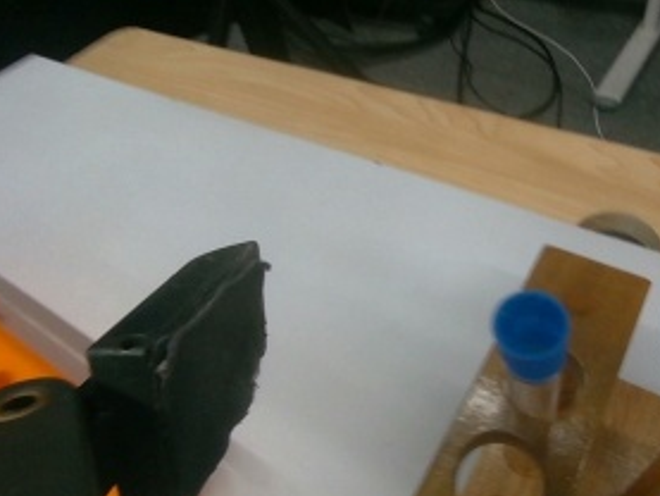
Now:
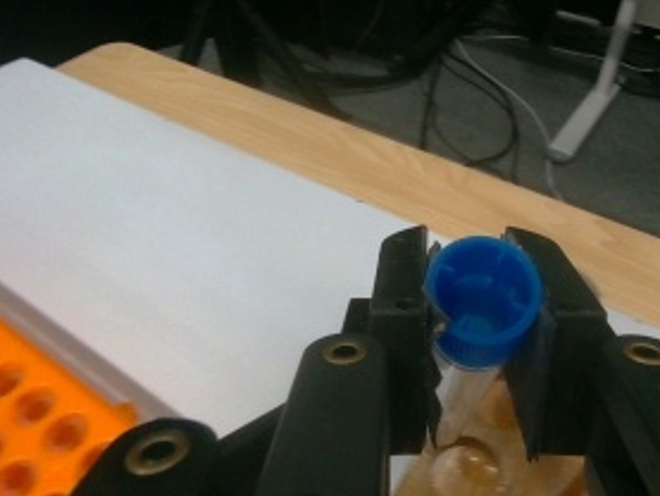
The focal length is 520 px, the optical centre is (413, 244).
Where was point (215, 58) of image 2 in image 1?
[243, 43]
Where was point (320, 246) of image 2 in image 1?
[336, 216]
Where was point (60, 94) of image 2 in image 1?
[69, 87]
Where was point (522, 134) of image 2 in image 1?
[565, 84]
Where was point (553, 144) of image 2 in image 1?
[600, 90]
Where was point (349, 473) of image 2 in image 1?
on the gripper
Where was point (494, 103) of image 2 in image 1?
[532, 54]
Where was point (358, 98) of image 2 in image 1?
[390, 66]
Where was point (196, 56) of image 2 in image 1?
[223, 42]
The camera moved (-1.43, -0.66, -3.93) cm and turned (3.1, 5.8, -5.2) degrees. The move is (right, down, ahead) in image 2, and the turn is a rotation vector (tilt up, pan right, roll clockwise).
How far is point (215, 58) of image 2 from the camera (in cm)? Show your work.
Same point in image 1: (243, 43)
Lens distortion: small
Corrected for the turn = (243, 43) rotated by (-3.1, -5.8, 5.2) degrees = (205, 51)
Shift in x = 205 - 215 = -10 px
Pixels from centre = 205 - 413 = -208 px
Depth = (focal length * move right - pixels from centre * move ahead) / shift = (520 * (-1.43) - (-208) * (-3.93)) / (-10) = (-743.6 - 817.44) / (-10) = -1561.04 / (-10) = 156.1 cm
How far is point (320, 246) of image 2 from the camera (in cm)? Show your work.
Same point in image 1: (336, 216)
Lens distortion: small
Corrected for the turn = (336, 216) rotated by (-3.1, -5.8, 5.2) degrees = (283, 234)
Shift in x = 283 - 320 = -37 px
Pixels from centre = 283 - 413 = -130 px
Depth = (focal length * move right - pixels from centre * move ahead) / shift = (520 * (-1.43) - (-130) * (-3.93)) / (-37) = (-743.6 - 510.9) / (-37) = -1254.5 / (-37) = 33.9 cm
